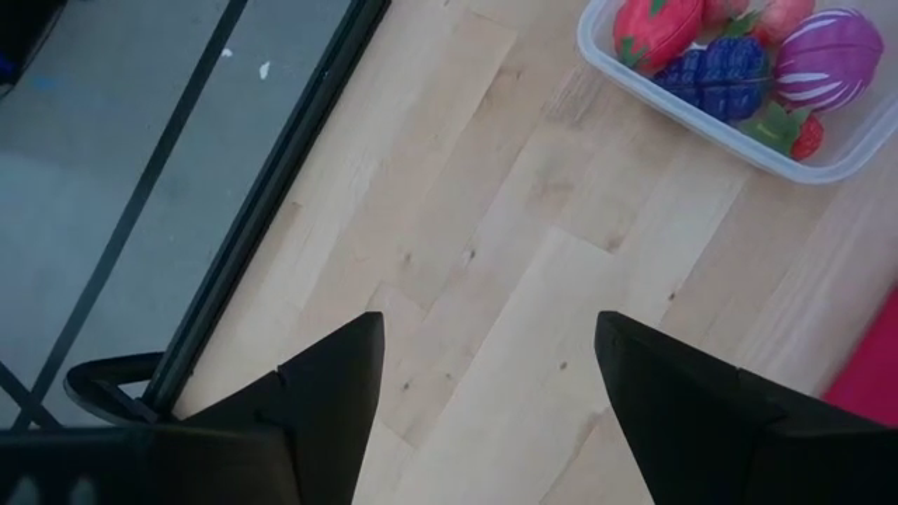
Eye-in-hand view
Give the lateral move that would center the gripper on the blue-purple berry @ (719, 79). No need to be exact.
14cm right.
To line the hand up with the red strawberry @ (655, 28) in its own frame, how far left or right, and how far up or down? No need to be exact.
11cm right, then 9cm up.
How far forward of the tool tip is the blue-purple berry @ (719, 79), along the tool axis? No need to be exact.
18cm.
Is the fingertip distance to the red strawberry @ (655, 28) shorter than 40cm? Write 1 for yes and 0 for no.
1
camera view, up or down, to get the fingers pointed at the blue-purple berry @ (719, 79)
Up.
